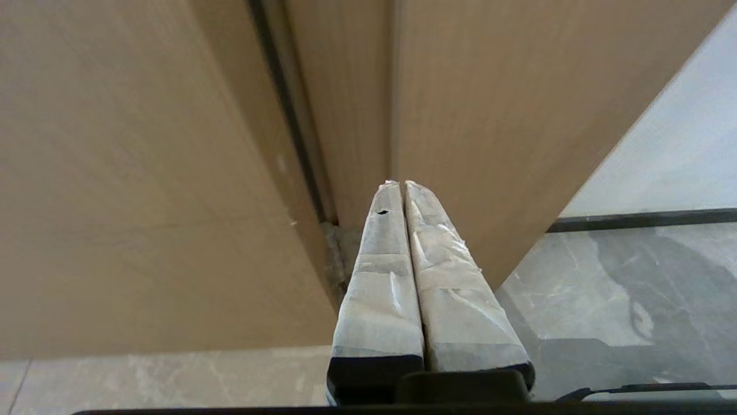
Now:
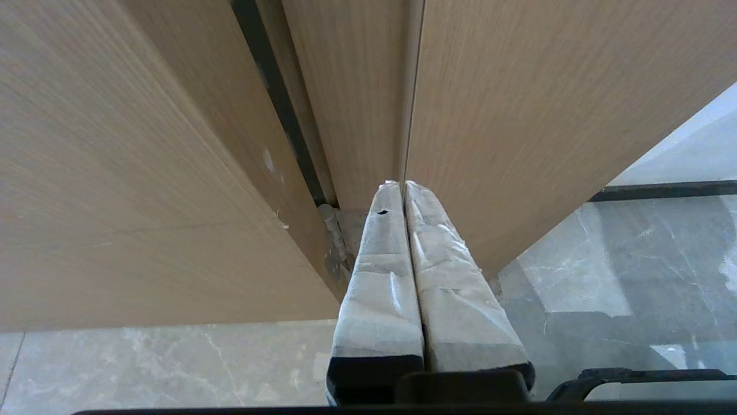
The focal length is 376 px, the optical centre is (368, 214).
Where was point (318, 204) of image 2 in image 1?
[320, 220]
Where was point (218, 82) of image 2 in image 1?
[250, 93]
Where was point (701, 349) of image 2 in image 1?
[694, 373]
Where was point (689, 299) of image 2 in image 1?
[678, 323]
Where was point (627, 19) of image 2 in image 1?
[554, 51]
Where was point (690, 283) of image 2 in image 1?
[677, 308]
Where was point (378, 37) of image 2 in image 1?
[368, 67]
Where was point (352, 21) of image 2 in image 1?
[349, 55]
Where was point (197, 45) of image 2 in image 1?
[238, 64]
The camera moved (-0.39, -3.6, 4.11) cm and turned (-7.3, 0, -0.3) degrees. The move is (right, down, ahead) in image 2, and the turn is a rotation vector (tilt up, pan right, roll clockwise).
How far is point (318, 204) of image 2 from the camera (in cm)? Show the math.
Match in image 1: (320, 220)
Lens distortion: small
Without the rotation = (320, 220) rotated by (7.3, 0, 0.3) degrees = (320, 172)
Shift in y = 172 - 204 = -32 px
Pixels from centre = 172 - 214 = -42 px
Depth = (focal length · move down - pixels from centre · move ahead) / shift = (376 · (-3.6) - (-42) · 4.11) / (-32) = (-1353.6 - (-172.62)) / (-32) = -1180.98 / (-32) = 36.9 cm
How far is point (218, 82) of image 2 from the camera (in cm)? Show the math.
Match in image 1: (250, 93)
Lens distortion: small
Without the rotation = (250, 93) rotated by (7.3, 0, 0.3) degrees = (245, 37)
Shift in y = 37 - 82 = -45 px
Pixels from centre = 37 - 214 = -177 px
Depth = (focal length · move down - pixels from centre · move ahead) / shift = (376 · (-3.6) - (-177) · 4.11) / (-45) = (-1353.6 - (-727.47)) / (-45) = -626.13 / (-45) = 13.9 cm
